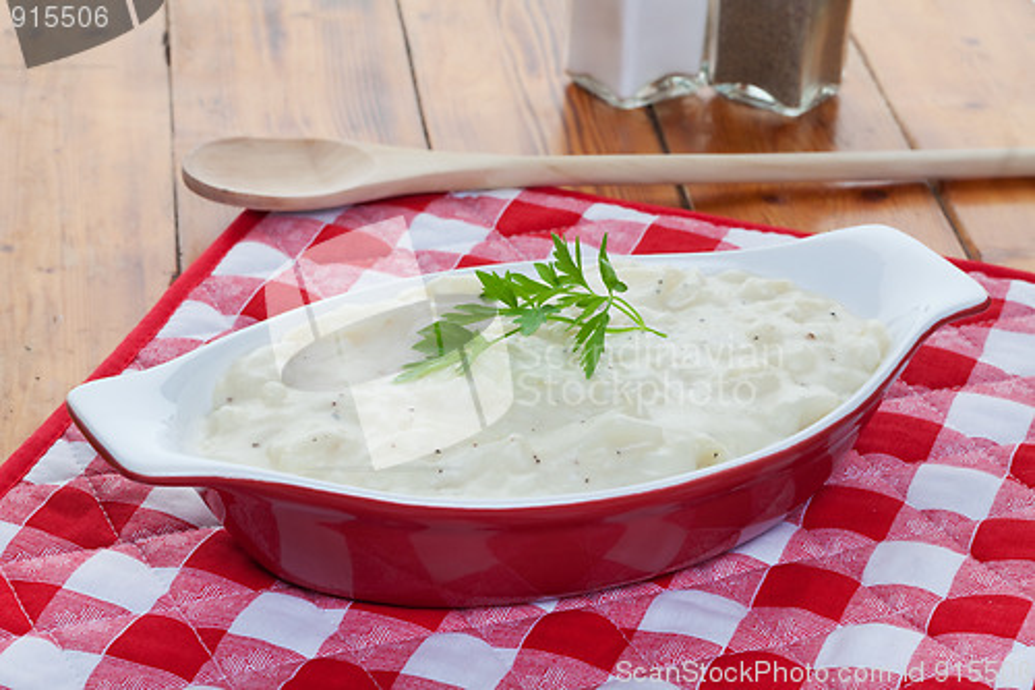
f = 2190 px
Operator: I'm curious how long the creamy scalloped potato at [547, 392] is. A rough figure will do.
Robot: 17 cm.
